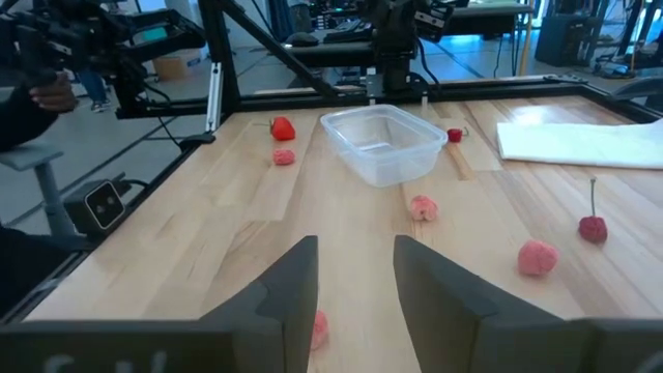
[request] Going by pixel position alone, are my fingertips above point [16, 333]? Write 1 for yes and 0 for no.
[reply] 1
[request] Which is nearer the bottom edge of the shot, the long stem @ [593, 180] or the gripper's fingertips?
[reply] the gripper's fingertips
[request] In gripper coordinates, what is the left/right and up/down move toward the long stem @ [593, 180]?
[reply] 11.8 inches to the right, 2.9 inches down
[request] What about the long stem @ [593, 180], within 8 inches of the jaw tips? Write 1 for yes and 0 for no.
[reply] 0
